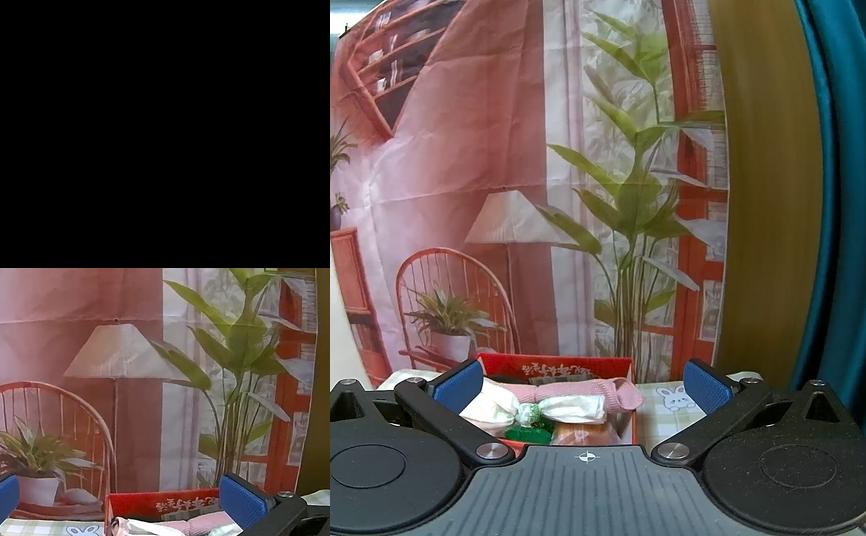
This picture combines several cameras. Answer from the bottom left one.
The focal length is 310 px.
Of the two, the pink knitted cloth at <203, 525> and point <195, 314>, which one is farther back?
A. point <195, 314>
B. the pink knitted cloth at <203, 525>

A

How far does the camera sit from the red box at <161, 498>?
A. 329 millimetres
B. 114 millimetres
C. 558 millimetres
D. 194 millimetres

C

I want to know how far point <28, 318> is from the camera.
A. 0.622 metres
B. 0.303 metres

A

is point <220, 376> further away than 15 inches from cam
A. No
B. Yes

B

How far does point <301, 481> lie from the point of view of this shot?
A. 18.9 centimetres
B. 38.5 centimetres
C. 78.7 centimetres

C

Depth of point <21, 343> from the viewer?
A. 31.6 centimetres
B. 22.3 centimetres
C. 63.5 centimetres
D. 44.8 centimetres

C

